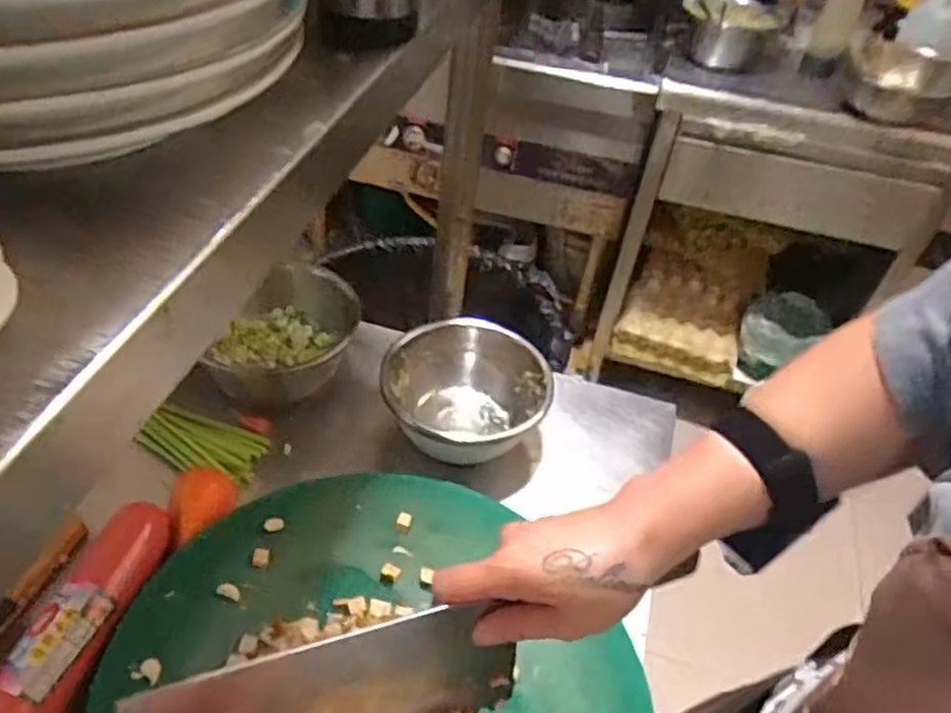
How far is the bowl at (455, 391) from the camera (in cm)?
77.6
